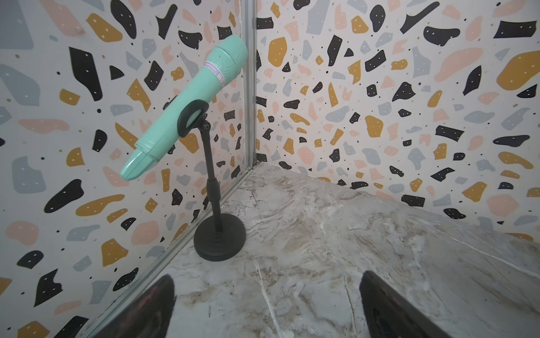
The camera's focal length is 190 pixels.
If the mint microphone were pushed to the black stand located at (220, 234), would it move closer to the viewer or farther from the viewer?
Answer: farther
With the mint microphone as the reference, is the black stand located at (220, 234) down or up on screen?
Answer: down
